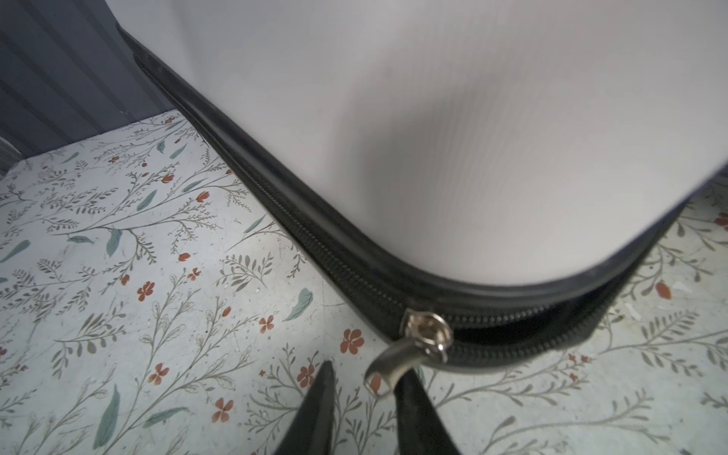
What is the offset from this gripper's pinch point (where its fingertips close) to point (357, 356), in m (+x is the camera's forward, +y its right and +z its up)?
(0.078, -0.004, -0.031)

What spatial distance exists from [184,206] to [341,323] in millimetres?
228

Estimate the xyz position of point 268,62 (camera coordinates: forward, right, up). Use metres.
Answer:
(0.069, -0.026, 0.042)

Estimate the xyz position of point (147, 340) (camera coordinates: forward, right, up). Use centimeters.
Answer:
(20.4, -17.5, -8.4)

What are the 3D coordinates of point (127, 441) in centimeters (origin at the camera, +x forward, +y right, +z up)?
(16.7, -15.6, -13.1)

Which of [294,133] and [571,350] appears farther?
[571,350]

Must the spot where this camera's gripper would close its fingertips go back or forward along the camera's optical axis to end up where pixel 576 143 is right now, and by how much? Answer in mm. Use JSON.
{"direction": "back", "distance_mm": 50}

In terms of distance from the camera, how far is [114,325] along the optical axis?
217 mm

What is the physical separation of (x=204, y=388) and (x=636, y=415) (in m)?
0.259

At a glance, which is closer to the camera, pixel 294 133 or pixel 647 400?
pixel 294 133

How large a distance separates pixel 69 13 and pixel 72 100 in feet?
0.414

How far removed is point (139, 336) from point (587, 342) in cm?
32.4

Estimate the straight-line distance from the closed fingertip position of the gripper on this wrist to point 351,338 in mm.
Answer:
89

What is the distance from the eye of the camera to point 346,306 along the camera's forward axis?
193mm

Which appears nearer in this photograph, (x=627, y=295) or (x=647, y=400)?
(x=647, y=400)

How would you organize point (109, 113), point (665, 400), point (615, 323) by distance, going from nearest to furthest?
point (665, 400) → point (615, 323) → point (109, 113)

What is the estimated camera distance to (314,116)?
6.6cm

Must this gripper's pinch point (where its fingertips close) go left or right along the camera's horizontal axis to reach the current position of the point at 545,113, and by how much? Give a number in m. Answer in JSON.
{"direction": "right", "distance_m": 0.031}

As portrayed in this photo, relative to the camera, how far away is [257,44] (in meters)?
0.069

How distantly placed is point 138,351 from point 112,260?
0.115m

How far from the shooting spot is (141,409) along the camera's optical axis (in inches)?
6.95

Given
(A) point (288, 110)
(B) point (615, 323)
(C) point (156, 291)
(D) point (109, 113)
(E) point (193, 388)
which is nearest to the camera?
(A) point (288, 110)

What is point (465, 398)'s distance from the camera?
0.493ft

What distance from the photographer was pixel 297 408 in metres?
0.162

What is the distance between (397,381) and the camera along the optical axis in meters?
0.077

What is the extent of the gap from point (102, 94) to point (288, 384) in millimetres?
553

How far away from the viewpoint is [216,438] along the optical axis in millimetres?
160
